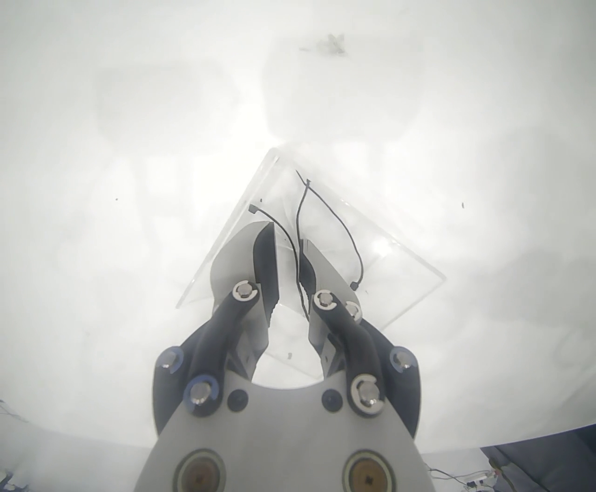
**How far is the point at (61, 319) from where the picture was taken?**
It's roughly 18.9 cm from the lens.

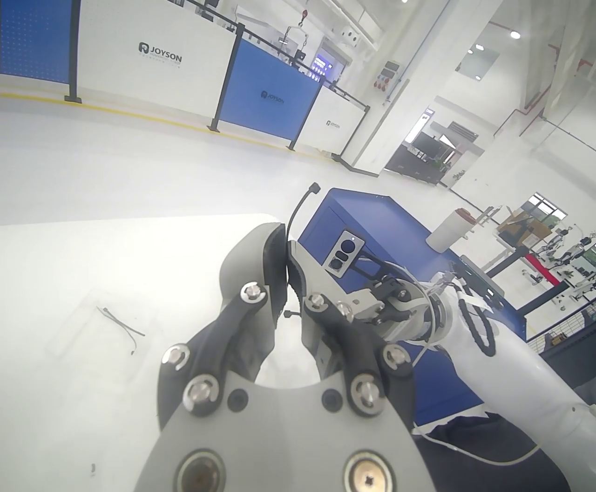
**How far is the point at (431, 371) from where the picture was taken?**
It's roughly 48.9 cm from the lens.

